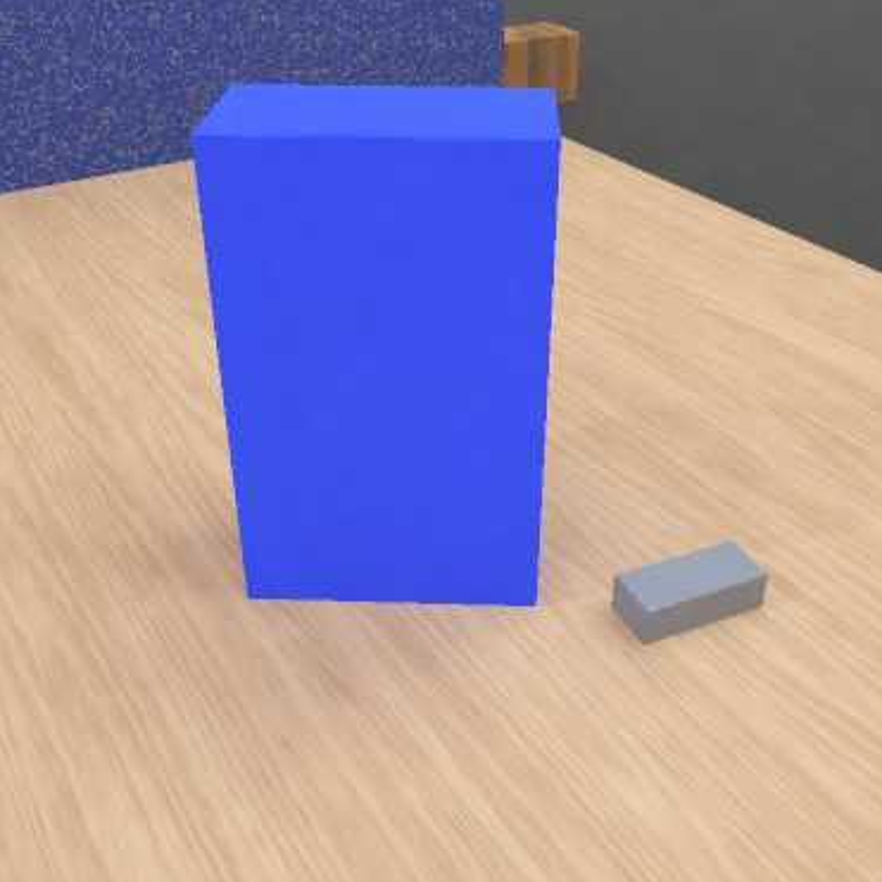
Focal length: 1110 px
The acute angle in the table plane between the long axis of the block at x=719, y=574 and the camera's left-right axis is 23 deg.
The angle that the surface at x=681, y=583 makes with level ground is 0 deg.
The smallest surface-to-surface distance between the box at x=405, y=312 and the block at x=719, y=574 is 2.7 centimetres.
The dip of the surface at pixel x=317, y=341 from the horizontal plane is 90 deg.
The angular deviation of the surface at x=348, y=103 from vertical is 90 deg.
